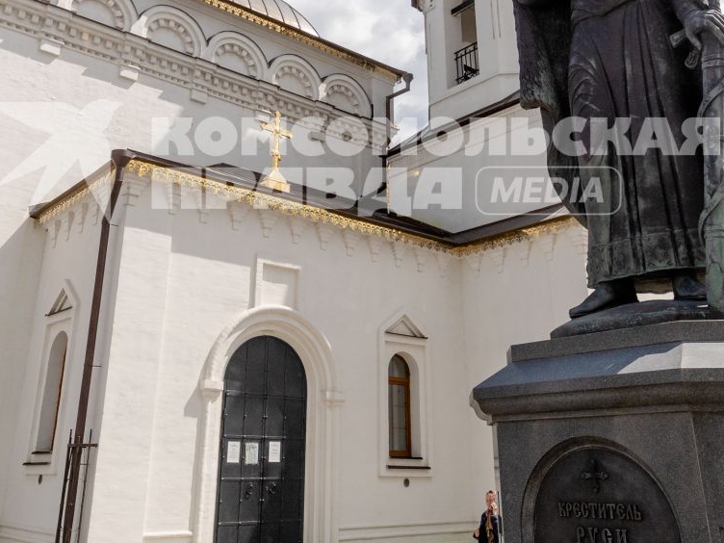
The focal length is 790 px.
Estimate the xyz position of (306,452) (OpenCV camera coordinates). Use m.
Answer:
(-0.81, 2.55, 11.96)

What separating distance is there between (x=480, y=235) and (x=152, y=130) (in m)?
6.43

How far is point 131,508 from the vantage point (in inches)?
390

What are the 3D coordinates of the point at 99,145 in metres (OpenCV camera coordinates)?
(-4.71, -2.30, 13.87)

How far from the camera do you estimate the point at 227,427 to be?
11259 mm

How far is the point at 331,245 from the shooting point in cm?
1268

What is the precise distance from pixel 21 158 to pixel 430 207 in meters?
8.48

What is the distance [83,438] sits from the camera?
9967 millimetres

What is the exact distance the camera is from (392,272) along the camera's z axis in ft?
44.1

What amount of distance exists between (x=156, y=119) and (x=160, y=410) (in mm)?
6471

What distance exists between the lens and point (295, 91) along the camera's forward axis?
55.9ft

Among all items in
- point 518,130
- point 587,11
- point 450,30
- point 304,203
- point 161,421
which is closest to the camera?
point 587,11

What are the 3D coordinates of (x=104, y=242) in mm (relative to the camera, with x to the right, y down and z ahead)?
(-3458, -442, 10563)

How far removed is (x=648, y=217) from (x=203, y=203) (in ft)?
27.1

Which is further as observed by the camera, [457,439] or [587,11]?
[457,439]

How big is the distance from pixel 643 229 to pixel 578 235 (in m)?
9.04

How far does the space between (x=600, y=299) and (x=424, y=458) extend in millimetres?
9696

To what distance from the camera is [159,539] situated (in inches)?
400

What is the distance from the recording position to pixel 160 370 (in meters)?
10.4

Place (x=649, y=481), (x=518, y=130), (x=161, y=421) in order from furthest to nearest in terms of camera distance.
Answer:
(x=518, y=130) > (x=161, y=421) > (x=649, y=481)

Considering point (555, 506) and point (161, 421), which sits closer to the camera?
point (555, 506)

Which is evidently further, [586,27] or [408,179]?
[408,179]

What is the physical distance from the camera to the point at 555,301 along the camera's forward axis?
12911 mm
